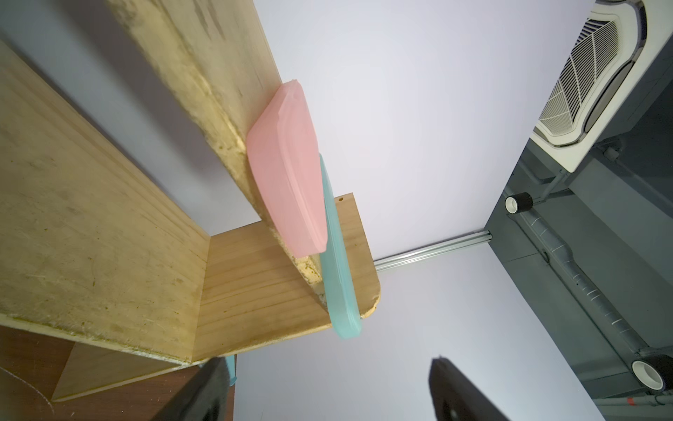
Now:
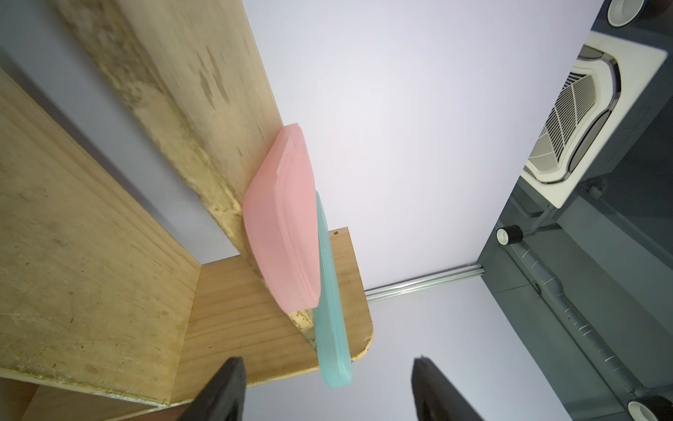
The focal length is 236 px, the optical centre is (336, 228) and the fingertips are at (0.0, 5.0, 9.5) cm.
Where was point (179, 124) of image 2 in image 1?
[177, 45]
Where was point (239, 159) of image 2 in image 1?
[240, 99]
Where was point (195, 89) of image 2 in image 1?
[190, 14]
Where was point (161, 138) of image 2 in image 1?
[160, 64]
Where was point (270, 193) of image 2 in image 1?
[273, 129]
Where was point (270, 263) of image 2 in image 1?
[277, 205]
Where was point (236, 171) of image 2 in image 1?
[238, 109]
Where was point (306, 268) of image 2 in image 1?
[312, 207]
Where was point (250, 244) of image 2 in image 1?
[257, 186]
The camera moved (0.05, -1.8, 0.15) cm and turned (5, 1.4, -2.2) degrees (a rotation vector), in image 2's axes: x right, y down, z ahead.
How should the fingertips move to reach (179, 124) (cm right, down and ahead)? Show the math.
Same point in image 1: (177, 45)
Lens distortion: small
With the camera's turn undone = (177, 45) rotated by (-5, -1.4, 2.2) degrees = (185, 68)
Shift in y = 68 - 124 = -56 px
Pixels from centre = 68 - 228 = -160 px
Depth = (focal length * move down - pixels from centre * move ahead) / shift = (236 * (-1.8) - (-160) * 0.15) / (-56) = (-424.8 - (-24)) / (-56) = -400.8 / (-56) = 7.2 cm
Right of the camera ~ -4.8 cm
Down from the camera ~ -3.0 cm
From the fingertips = (right, down, depth) - fingertips = (-4.8, -3.0, 7.2) - (0.0, 5.0, 9.5) = (-4.8, -8.0, -2.3) cm
Would closing now pinch that exact spot? no
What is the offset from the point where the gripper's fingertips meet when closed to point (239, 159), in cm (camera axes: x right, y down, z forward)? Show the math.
Same point in image 1: (240, 99)
Lens distortion: small, but non-square pixels can throw off triangulation
Estimated depth ~ 11.5 cm
Right of the camera ~ -4.8 cm
Down from the camera ~ -3.2 cm
From the fingertips = (right, down, depth) - fingertips = (-4.8, -3.2, 11.5) - (0.0, 5.0, 9.5) = (-4.8, -8.2, 2.0) cm
Would closing now pinch that exact spot? no
